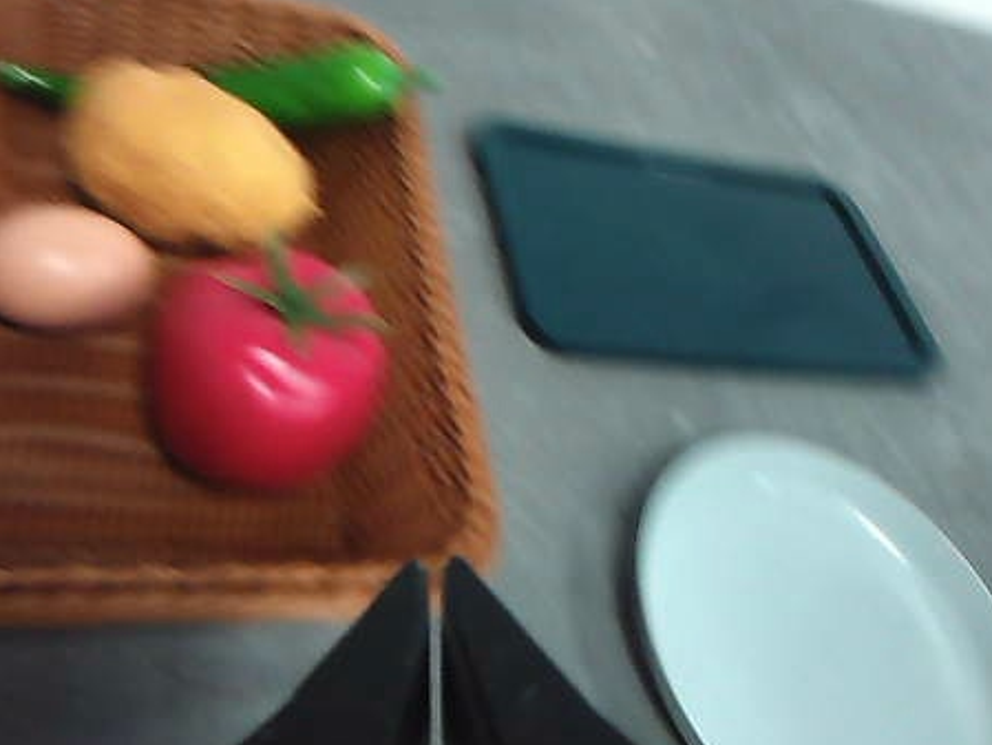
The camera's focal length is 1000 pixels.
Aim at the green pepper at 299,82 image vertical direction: up
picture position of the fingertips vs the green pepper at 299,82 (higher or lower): lower
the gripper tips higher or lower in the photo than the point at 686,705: higher
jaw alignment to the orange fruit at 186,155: left: 9 cm; up: 1 cm
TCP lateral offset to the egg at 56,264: left: 13 cm
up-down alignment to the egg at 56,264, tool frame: down: 2 cm
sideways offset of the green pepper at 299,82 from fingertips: left: 6 cm
